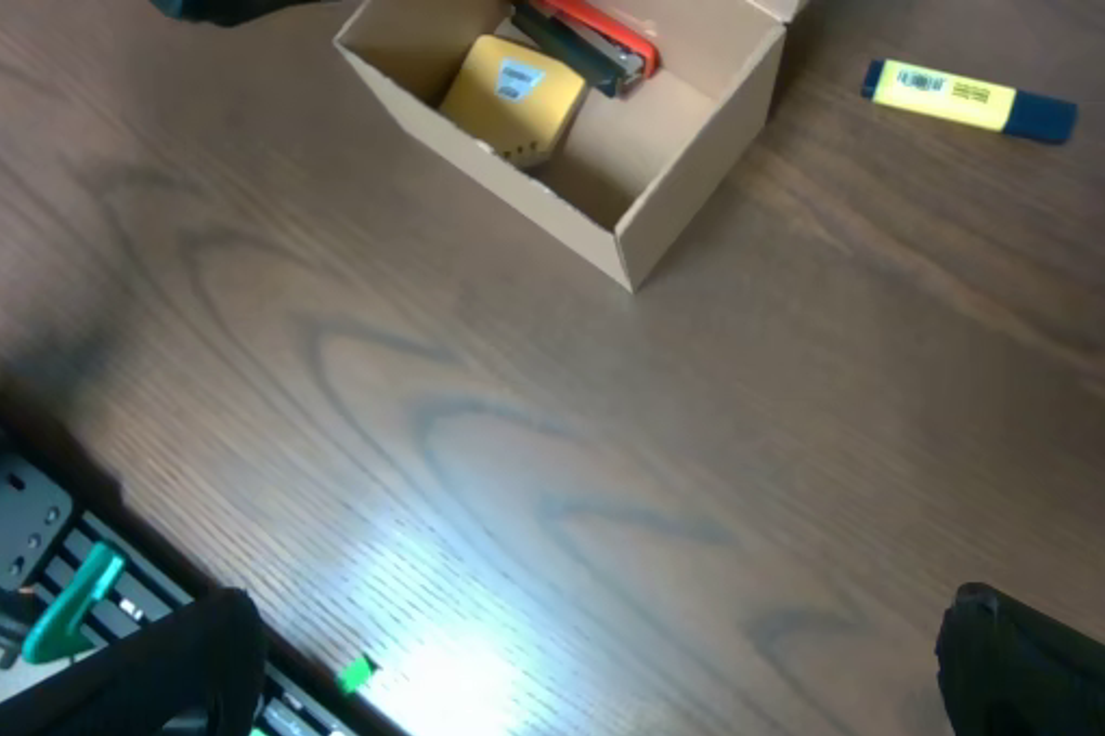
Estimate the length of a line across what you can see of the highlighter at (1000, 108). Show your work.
Physical span ~ 11.6 cm
Edge pixels: (867, 76), (1074, 126)
Span in pixels = sqrt((1074 - 867)**2 + (126 - 76)**2) = 213 px
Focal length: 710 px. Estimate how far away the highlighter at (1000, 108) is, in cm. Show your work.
Distance = focal length * physical span / span in pixels = 710 * 11.6 / 213 = 38.7 cm
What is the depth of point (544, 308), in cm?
43.6
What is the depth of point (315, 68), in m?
0.483
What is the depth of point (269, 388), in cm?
45.4
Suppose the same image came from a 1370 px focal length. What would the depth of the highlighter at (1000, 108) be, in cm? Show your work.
Distance = focal length * physical span / span in pixels = 1370 * 11.6 / 213 = 74.6 cm
